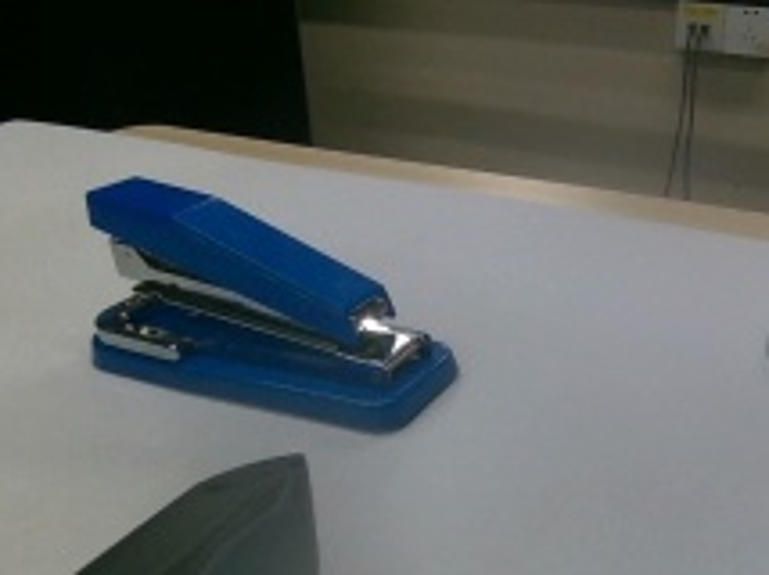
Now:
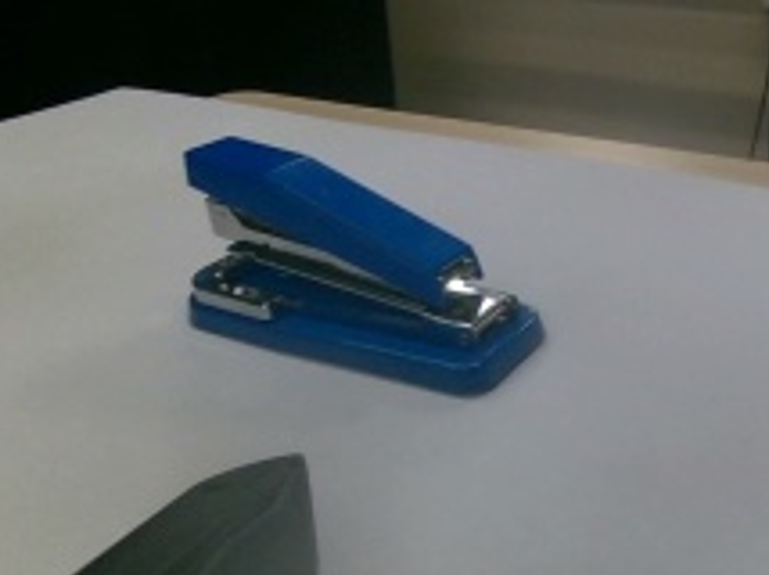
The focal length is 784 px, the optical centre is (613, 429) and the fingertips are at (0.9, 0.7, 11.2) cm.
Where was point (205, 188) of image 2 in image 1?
[107, 228]
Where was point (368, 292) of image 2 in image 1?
[278, 332]
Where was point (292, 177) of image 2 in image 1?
[200, 218]
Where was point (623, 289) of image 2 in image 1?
[536, 325]
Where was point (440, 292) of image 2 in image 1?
[352, 332]
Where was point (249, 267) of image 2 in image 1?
[156, 307]
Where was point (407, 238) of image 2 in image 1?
[318, 278]
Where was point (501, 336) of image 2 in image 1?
[414, 372]
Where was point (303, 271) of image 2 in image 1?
[211, 310]
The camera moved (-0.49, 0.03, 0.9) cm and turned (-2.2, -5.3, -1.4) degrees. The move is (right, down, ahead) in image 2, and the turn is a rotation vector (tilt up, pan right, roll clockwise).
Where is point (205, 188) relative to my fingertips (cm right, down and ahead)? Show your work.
In image 1: (107, 228)
Lens distortion: small
With the camera's turn undone = (107, 228) rotated by (2.2, 5.3, 1.4) degrees = (205, 196)
Parallax in y = 196 - 188 = 8 px, too small to triangulate
Depth by eye ≈ 27.3 cm
Right of the camera = (x - centre x) · depth / focal length = (205 - 613) · 27.3 / 784 = -14.2 cm
Down from the camera = (y - centre y) · depth / focal length = (188 - 429) · 27.3 / 784 = -8.4 cm
Offset = (right, down, depth) - fingertips = (-14.2, -8.4, 27.3) - (0.9, 0.7, 11.2) = (-15.1, -9.1, 16.1) cm
Would closing now pinch that exact spot? no
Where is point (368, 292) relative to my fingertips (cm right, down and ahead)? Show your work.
In image 1: (278, 332)
Lens distortion: small
With the camera's turn undone = (278, 332) rotated by (2.2, 5.3, 1.4) degrees = (362, 298)
Parallax in x = 362 - 368 = -6 px, too small to triangulate
Depth by eye ≈ 26.8 cm
Right of the camera = (x - centre x) · depth / focal length = (368 - 613) · 26.8 / 784 = -8.4 cm
Down from the camera = (y - centre y) · depth / focal length = (292 - 429) · 26.8 / 784 = -4.7 cm
Offset = (right, down, depth) - fingertips = (-8.4, -4.7, 26.8) - (0.9, 0.7, 11.2) = (-9.3, -5.4, 15.6) cm
Would closing now pinch that exact spot? no
